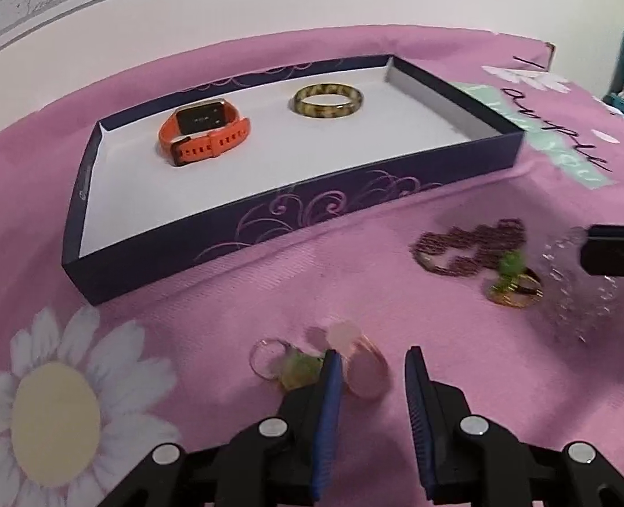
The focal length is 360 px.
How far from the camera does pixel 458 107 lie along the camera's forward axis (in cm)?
26.9

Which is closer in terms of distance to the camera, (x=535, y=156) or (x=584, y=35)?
(x=535, y=156)

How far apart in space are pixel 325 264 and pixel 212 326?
0.062 meters

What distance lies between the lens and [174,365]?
0.464ft

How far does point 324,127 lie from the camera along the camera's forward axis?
0.891 feet

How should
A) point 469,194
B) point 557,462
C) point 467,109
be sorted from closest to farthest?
point 557,462 → point 469,194 → point 467,109

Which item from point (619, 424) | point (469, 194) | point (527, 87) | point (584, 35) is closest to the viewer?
point (619, 424)

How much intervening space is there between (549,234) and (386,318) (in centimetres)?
12.2

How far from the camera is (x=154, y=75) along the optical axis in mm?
330

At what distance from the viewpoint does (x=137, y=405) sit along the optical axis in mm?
128

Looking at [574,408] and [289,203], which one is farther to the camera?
[289,203]

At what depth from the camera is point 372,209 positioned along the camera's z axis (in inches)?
7.90

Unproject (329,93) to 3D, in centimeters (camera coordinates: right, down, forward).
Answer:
(1.3, -15.4, 32.0)

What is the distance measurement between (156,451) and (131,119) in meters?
0.290

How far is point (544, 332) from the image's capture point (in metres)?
0.139

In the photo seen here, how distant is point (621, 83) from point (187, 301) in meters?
1.130

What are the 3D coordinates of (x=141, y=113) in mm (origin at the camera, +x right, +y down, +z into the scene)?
(-156, -123, 276)

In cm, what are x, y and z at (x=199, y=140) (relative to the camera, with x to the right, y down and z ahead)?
(-8.1, -7.9, 23.4)

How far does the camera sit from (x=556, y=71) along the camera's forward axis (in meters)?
0.556

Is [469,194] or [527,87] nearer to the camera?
[469,194]

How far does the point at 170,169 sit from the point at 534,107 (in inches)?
14.54

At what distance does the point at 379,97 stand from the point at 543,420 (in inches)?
11.76

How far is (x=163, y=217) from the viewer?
207 mm
